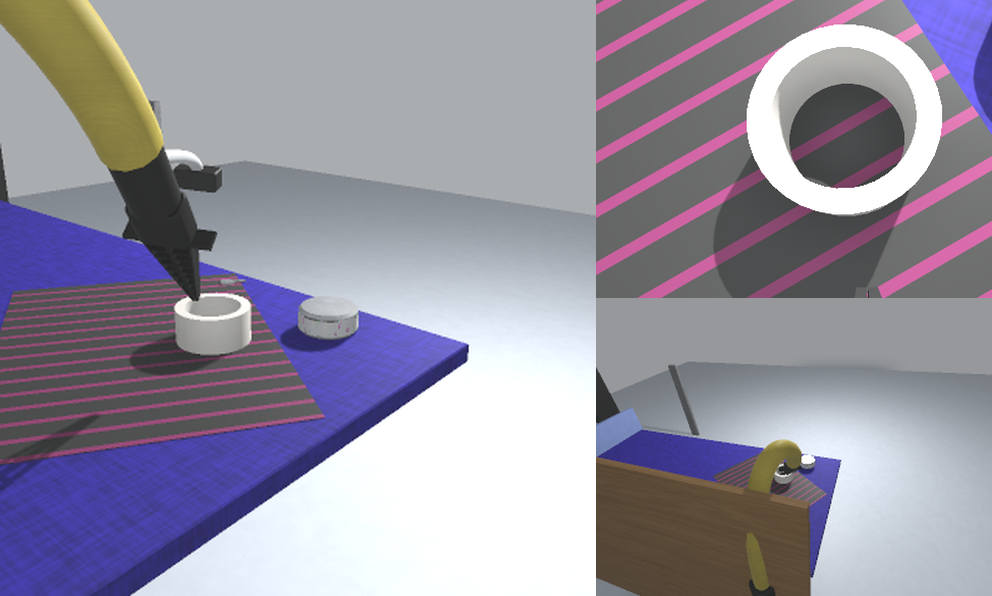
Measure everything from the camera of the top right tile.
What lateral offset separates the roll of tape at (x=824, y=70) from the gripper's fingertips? Roughly 1.9 cm left for the roll of tape at (x=824, y=70).
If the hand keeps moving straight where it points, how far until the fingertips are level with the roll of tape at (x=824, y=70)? Still 12.4 cm.
